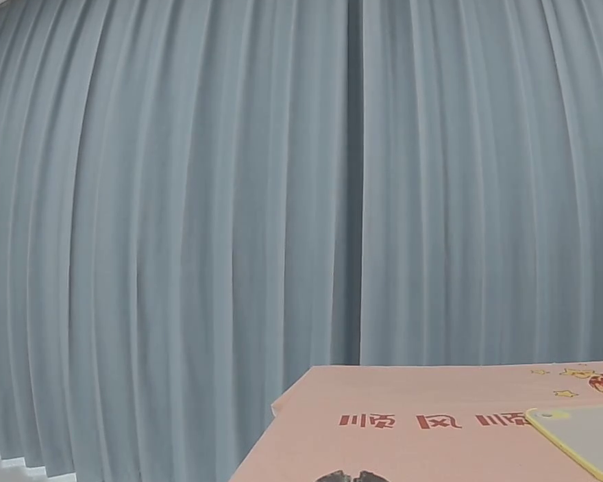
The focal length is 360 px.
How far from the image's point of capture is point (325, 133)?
1.26m

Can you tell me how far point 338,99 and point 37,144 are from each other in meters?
1.41

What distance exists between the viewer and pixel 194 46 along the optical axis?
1.42 meters

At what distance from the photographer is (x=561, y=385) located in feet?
1.55

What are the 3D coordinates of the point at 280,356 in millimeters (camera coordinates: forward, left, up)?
(1147, 74, -382)

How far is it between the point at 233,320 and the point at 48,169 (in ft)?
3.71

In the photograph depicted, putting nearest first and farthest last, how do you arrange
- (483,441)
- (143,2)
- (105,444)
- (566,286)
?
(483,441), (566,286), (105,444), (143,2)

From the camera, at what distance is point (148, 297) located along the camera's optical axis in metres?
1.29

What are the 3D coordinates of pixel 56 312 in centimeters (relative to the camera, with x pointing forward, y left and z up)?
(135.1, 105.4, -27.0)

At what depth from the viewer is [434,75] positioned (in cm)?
122.4

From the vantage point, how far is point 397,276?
115.8cm

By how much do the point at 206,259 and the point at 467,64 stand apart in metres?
1.21

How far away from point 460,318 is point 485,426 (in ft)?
2.67

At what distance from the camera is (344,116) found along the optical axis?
1.25m

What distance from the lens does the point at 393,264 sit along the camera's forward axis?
3.819 ft

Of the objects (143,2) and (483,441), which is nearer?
(483,441)

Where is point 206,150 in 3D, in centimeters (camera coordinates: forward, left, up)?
(133.5, 35.8, 34.5)

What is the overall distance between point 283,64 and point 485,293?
112.2 centimetres

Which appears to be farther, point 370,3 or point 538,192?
point 370,3

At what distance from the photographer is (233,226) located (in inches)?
49.67

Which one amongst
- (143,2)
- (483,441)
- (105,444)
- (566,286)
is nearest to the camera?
(483,441)

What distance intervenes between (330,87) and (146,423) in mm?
1435
